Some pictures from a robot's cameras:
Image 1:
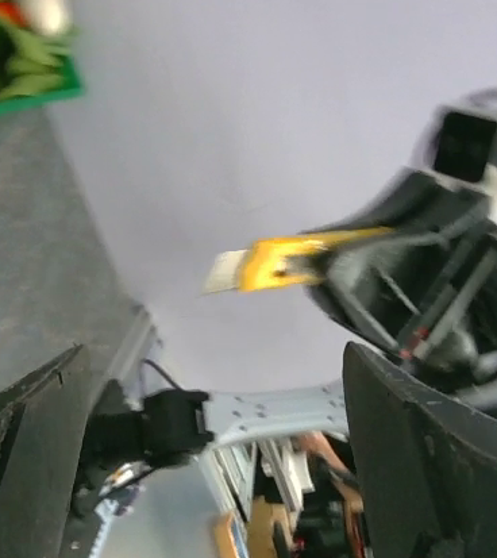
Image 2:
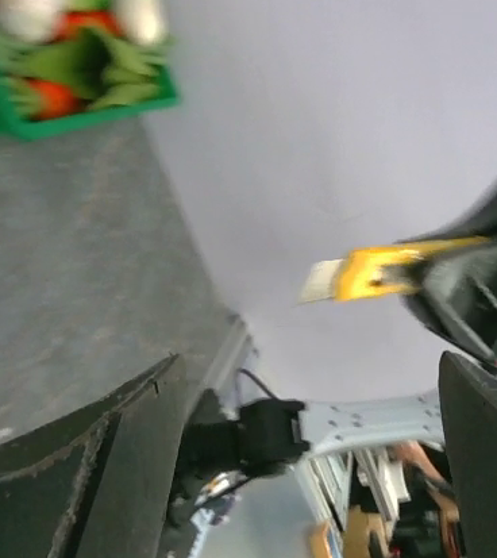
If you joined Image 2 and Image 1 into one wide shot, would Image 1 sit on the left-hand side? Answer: No.
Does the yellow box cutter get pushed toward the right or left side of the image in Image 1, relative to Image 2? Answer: Left.
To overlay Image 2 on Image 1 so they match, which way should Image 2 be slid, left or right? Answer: Left.
